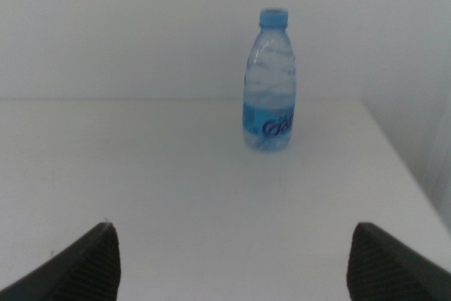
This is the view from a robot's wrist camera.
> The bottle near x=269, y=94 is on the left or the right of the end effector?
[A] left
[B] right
[B] right
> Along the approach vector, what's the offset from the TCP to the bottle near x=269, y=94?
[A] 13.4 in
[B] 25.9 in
[A] 13.4 in
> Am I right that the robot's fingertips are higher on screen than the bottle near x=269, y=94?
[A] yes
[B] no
[B] no
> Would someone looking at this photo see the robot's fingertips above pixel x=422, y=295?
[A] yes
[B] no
[A] yes
